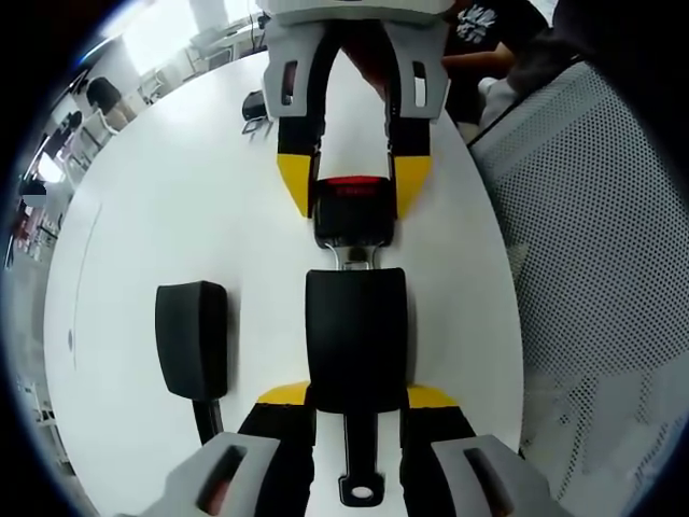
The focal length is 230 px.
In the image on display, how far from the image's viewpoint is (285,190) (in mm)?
162

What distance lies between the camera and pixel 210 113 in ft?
0.712

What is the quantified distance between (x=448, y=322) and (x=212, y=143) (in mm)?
287

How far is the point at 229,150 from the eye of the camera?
0.183 metres

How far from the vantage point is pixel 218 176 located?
0.173 m

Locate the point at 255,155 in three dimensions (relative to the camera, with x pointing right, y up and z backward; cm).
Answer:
(-9.1, 10.9, -17.7)

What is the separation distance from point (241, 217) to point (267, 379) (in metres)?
0.119

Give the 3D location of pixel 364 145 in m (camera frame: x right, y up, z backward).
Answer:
(0.009, 0.109, -0.174)

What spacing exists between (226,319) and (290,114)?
130 mm

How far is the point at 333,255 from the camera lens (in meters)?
0.145

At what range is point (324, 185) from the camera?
0.132m

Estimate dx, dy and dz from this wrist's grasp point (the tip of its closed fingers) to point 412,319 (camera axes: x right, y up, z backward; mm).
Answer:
(31, 31, -16)

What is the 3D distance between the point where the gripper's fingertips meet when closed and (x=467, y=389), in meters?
0.069

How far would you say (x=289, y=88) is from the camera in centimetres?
8.8

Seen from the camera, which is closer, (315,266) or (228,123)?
(315,266)

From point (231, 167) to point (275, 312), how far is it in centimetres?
14.5

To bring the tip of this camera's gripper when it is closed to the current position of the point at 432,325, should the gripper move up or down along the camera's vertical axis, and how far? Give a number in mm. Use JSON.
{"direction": "up", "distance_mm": 27}

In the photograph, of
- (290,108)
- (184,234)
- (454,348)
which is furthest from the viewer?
(184,234)

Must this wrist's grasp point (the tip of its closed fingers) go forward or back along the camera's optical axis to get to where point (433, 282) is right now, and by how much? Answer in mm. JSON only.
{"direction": "forward", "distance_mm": 22}

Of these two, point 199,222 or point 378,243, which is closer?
point 378,243

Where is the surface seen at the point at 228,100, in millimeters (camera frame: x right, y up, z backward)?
(-184, 253, -224)

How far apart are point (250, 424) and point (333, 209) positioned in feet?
0.382

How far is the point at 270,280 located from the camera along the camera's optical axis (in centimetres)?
14.1

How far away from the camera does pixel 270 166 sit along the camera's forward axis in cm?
17.1

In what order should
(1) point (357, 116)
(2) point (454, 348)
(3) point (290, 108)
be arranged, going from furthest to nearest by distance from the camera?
(1) point (357, 116), (2) point (454, 348), (3) point (290, 108)

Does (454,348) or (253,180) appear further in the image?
(253,180)

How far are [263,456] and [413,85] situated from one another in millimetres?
163
